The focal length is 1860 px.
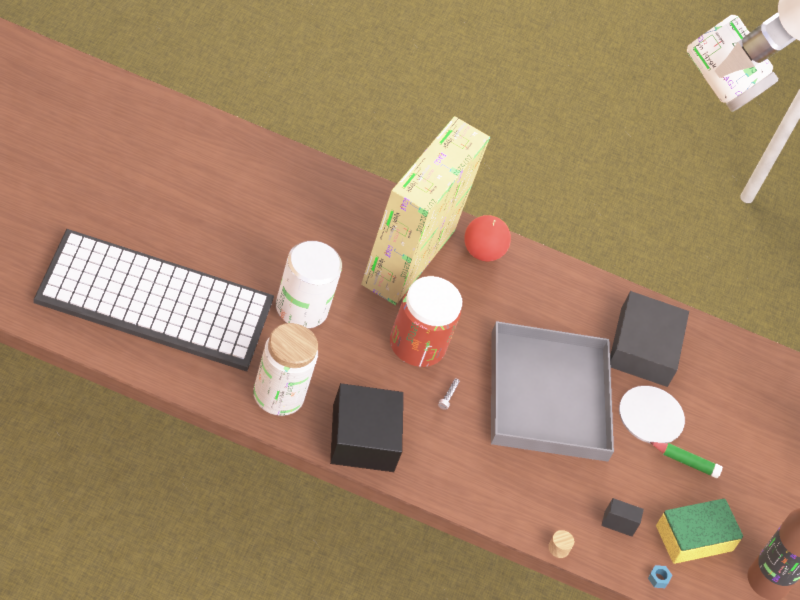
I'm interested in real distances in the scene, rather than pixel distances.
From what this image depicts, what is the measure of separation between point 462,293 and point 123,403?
0.867m

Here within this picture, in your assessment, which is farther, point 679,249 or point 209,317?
point 679,249

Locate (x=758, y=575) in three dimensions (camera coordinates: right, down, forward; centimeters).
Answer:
(47.2, 36.3, 245.0)

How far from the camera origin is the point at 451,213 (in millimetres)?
2626

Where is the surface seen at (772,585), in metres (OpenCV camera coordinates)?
(0.488, 0.374, 2.440)

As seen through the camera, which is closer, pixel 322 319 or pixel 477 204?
pixel 322 319

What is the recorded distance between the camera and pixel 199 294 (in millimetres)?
2545

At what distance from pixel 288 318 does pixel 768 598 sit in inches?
29.34

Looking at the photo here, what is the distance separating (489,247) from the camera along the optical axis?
2.667m

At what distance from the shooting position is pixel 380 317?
8.560 ft

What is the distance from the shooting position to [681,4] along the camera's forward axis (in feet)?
13.901

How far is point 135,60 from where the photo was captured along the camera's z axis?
377.8 centimetres

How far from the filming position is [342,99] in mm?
3836

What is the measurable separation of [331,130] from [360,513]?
89.1cm

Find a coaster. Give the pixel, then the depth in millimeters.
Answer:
(651, 414), 2604 millimeters

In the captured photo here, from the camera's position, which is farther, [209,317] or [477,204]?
[477,204]

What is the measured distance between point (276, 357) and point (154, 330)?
209 mm

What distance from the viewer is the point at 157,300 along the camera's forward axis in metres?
2.524

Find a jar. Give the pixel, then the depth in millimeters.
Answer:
(426, 321), 2490 millimeters
